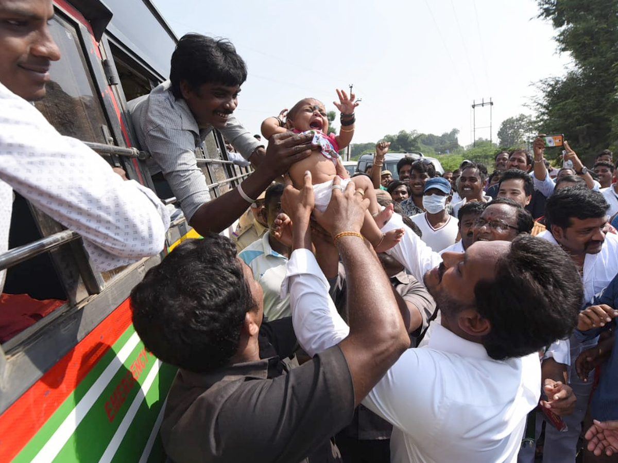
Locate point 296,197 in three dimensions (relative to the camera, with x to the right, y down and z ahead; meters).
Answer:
(-0.05, -0.15, 1.61)

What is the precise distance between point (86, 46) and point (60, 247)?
1.11 meters

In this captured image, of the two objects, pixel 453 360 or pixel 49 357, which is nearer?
pixel 49 357

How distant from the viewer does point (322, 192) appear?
1824mm

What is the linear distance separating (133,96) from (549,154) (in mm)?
23989

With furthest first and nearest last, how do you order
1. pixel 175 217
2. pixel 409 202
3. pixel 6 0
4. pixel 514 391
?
pixel 409 202
pixel 175 217
pixel 514 391
pixel 6 0

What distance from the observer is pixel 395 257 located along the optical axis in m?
2.28

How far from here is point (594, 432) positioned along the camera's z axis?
1896 mm

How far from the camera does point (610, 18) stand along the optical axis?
1909 centimetres

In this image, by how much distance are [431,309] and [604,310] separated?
0.96 meters

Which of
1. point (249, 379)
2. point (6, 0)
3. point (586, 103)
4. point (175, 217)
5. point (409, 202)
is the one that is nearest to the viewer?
point (6, 0)

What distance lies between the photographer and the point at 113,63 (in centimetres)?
198

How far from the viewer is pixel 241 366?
1.17m

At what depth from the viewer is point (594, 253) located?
8.66 ft

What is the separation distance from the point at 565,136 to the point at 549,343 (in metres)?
24.2

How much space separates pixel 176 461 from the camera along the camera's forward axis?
1029 millimetres

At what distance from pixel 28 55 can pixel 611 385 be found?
117 inches

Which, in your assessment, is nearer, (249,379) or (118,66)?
(249,379)

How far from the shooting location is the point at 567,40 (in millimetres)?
20234

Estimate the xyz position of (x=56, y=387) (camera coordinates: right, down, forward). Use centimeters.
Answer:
(-69, 42, 98)

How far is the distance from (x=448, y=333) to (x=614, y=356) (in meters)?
1.32

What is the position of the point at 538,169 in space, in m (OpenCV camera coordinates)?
(3.41, -0.92, 5.39)

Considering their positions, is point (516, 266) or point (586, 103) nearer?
point (516, 266)
